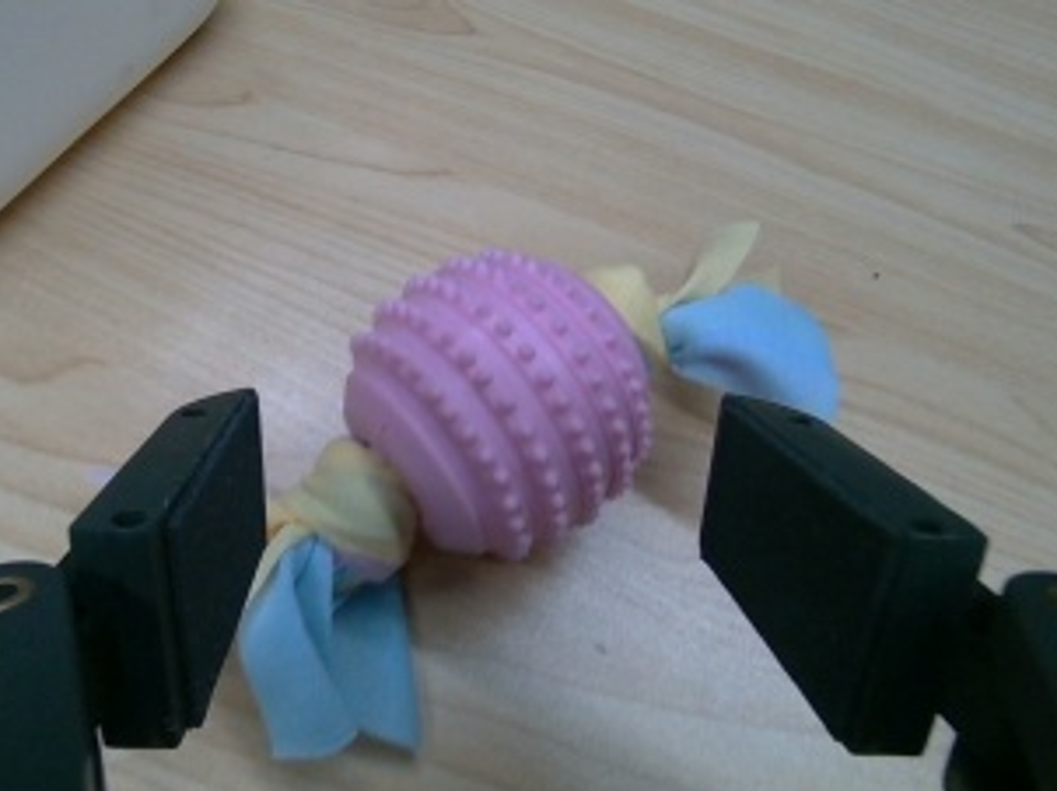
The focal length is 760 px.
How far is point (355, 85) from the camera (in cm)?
23.1
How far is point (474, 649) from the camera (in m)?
0.15
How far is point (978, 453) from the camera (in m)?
0.18
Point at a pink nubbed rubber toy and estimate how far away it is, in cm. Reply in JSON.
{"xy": [498, 383], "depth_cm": 12.1}
